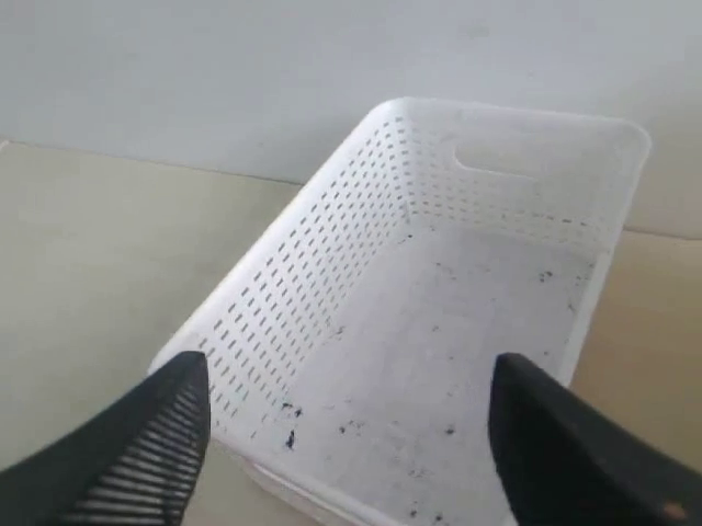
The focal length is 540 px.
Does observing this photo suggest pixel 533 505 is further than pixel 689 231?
No

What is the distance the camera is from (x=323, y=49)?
1.087 ft

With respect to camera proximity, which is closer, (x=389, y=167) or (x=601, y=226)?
(x=601, y=226)

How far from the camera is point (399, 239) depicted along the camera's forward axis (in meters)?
0.362

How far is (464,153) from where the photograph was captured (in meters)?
0.322

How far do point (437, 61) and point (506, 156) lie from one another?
0.066 metres

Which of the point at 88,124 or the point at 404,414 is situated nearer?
the point at 404,414

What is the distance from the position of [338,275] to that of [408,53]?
0.439ft

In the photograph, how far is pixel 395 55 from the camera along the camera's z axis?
313 millimetres

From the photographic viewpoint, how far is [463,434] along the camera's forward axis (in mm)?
260

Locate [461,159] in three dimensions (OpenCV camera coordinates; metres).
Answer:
(0.068, -0.050, 0.327)

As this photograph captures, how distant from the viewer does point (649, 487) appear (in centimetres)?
7.0

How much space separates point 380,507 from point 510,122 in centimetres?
20.5

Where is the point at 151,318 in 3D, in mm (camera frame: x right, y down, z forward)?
(-134, 52, 370)

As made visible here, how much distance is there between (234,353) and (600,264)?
0.164m

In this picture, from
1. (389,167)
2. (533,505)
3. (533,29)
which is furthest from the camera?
(389,167)

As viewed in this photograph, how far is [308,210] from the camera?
0.925 ft

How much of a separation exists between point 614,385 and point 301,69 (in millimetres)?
256

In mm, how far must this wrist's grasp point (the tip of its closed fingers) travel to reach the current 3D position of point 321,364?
189

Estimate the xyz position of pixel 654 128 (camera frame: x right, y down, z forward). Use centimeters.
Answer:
(15.8, -5.9, 28.3)

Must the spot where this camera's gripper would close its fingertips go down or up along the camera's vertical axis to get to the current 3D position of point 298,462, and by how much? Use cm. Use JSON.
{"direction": "down", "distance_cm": 7.6}

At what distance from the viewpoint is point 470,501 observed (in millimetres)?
238

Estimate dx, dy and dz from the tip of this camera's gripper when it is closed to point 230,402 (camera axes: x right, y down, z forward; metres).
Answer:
(-0.056, 0.045, 0.139)

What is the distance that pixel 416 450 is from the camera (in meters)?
0.259

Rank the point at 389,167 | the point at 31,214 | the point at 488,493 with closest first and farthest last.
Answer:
1. the point at 488,493
2. the point at 389,167
3. the point at 31,214

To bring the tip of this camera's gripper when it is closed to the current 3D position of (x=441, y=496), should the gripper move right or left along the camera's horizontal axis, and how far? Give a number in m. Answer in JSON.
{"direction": "right", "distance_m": 0.042}

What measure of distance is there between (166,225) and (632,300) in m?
0.339
